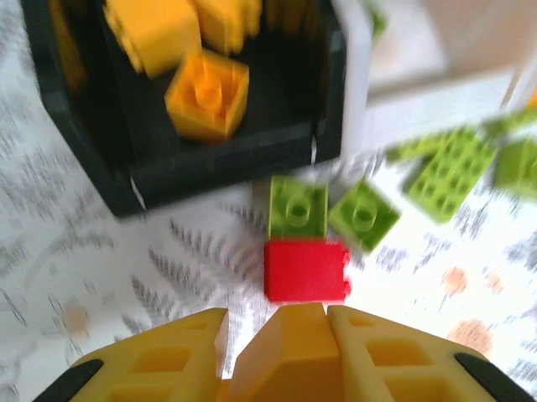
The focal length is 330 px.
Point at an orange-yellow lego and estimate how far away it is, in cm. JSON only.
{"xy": [155, 33], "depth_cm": 17.2}
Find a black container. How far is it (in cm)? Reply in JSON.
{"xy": [114, 123], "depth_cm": 16.8}
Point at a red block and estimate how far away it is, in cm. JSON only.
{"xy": [303, 270], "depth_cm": 16.3}
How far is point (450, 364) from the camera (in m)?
0.060
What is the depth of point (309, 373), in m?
0.070
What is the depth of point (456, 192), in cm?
20.0
